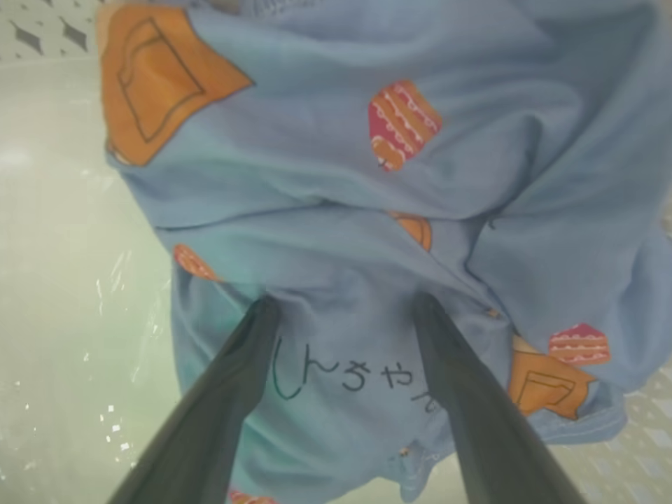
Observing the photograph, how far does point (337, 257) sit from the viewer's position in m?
0.092

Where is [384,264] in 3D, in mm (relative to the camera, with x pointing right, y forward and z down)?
(13, 92, 3)

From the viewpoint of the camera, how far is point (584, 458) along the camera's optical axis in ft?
0.401

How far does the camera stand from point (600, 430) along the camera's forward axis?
0.103 m

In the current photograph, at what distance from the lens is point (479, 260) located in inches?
3.69

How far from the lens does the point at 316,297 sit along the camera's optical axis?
0.307 ft

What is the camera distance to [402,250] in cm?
9.1

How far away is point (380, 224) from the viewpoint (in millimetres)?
90

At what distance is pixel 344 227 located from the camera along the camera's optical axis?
9.0 centimetres

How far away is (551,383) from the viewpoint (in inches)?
4.04
